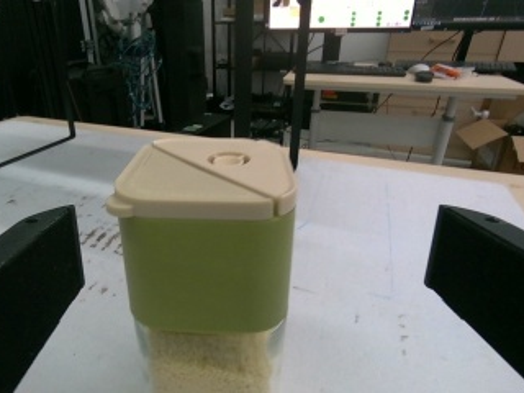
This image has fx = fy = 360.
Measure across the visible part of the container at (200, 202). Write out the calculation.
True size: about 5.5 cm
Edge pixels: (125, 265), (290, 265)
Size in pixels = 290 - 125 = 165 px
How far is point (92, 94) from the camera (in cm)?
188.3
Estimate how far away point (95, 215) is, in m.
0.35
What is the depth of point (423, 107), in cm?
207.4
